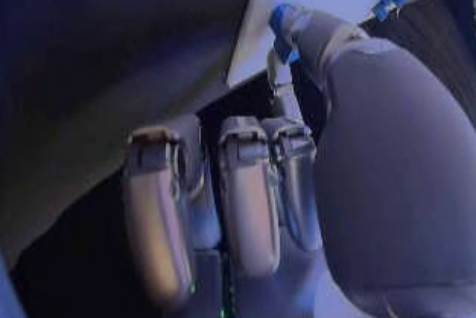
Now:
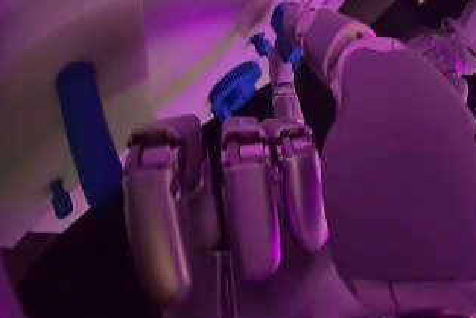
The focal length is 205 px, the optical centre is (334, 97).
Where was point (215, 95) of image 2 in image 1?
out of view
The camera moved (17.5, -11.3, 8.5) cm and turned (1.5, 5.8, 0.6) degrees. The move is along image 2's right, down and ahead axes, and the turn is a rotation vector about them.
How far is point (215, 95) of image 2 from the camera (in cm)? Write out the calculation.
In image 1: out of view, so can't triangulate
Estimated depth ≈ 18.2 cm
